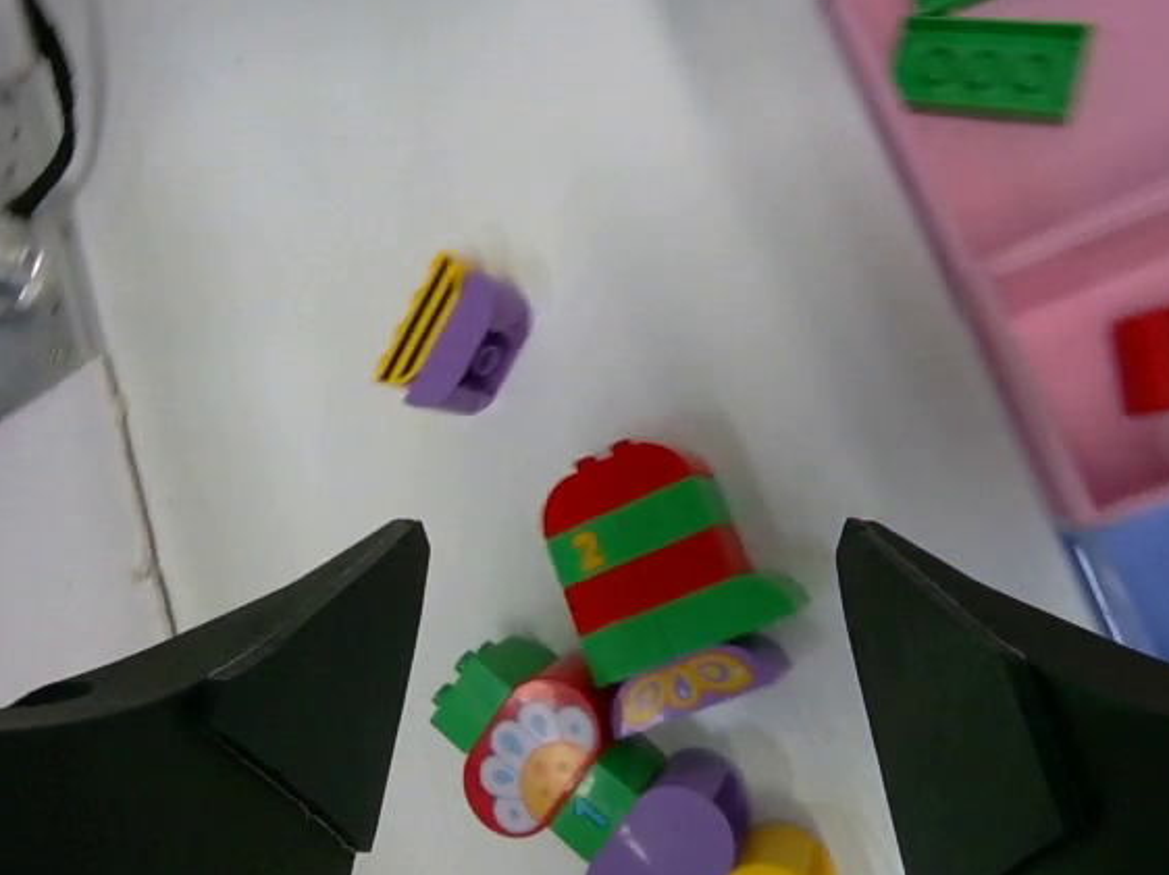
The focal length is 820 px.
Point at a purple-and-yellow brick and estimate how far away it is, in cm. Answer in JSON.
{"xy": [460, 339], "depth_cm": 33.3}
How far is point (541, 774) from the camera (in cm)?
28.7
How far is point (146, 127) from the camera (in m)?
0.460
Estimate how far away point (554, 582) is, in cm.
34.0
